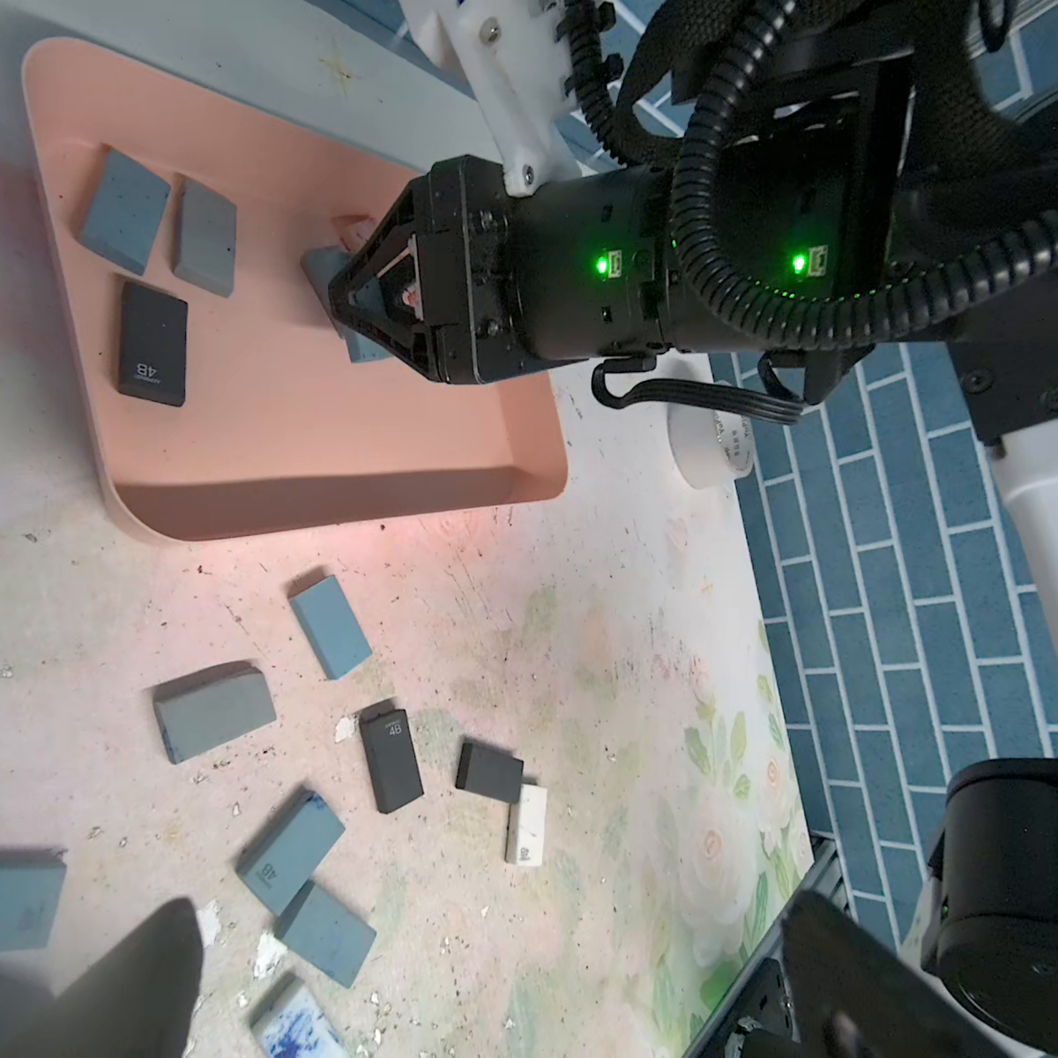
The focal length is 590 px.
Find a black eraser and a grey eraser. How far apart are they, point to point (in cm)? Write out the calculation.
Black eraser: at (155, 314), depth ≈ 26.1 cm
Grey eraser: at (208, 707), depth ≈ 25.2 cm
Gap in the image plane ≈ 16.3 cm
Depth gap = 26.1 - 25.2 = 0.9 cm
Distance = √(gap in the image plane² + depth gap²) = √(16.3² + 0.9²) = 16.3 cm
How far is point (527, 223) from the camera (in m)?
0.203
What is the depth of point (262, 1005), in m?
0.256
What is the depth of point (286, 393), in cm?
30.7
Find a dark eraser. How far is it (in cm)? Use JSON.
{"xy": [490, 773], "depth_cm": 35.6}
